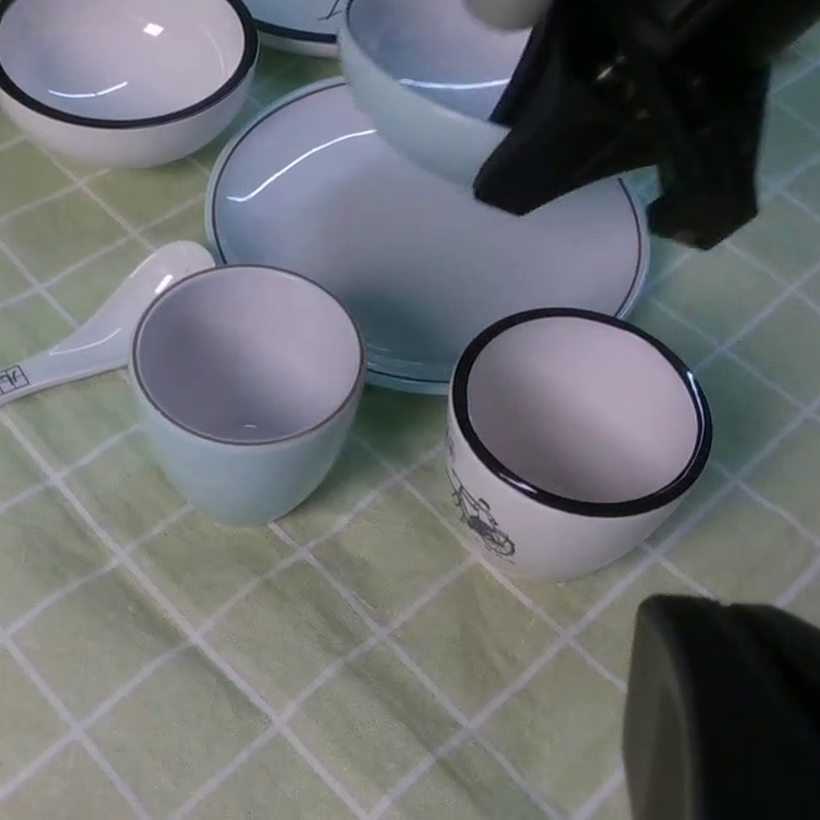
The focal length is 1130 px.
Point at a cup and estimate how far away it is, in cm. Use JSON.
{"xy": [245, 341], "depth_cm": 38.2}
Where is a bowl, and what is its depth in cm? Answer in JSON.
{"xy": [117, 38], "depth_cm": 50.9}
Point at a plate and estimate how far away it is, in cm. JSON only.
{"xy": [327, 210], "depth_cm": 48.4}
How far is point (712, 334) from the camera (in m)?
0.459
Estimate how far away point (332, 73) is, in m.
0.541
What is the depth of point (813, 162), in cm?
52.5
